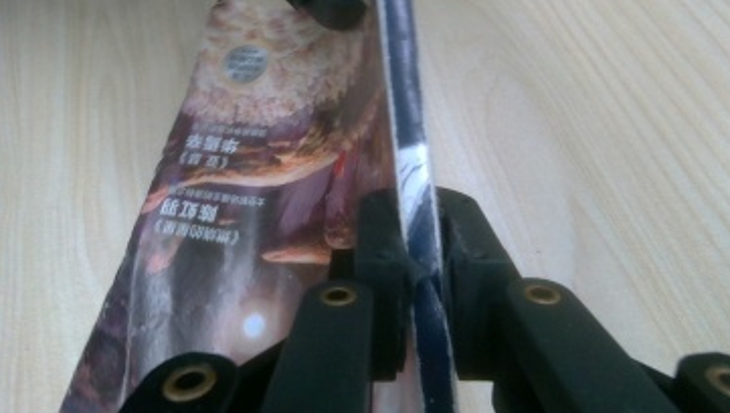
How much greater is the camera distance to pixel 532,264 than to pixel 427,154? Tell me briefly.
By about 8 cm.
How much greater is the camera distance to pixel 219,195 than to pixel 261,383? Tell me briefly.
By about 13 cm.
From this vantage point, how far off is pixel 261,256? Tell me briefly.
Somewhere near 18 cm.
